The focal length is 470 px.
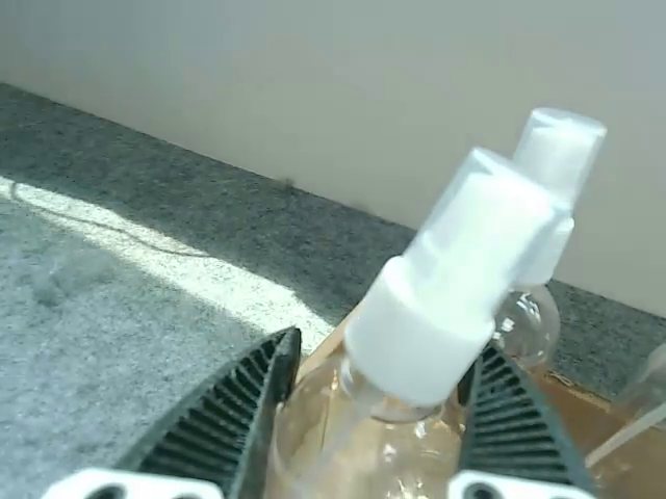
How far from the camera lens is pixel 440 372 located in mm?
90

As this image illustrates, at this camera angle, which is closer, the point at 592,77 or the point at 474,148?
the point at 592,77

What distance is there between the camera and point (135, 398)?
197mm

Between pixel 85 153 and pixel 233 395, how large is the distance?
0.330 meters

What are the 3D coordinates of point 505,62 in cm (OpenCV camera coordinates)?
(8.8, -10.3, 25.8)

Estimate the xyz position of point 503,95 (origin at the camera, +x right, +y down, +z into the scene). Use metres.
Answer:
(0.090, -0.088, 0.267)

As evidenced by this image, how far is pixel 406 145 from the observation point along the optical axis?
0.306m

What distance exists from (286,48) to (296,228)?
0.388 feet

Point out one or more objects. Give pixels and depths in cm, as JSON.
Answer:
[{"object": "capped bottle", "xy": [447, 301], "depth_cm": 8.6}]

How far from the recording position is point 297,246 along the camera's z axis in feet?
0.973

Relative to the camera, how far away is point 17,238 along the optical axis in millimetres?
269

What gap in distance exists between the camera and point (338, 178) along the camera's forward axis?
1.117 ft

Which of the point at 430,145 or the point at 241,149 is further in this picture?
the point at 241,149

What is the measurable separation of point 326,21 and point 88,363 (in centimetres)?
23.1

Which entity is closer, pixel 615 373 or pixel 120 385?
pixel 120 385

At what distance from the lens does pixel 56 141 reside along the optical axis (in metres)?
0.368

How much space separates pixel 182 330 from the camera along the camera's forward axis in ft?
0.756

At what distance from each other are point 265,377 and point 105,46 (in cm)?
37.3
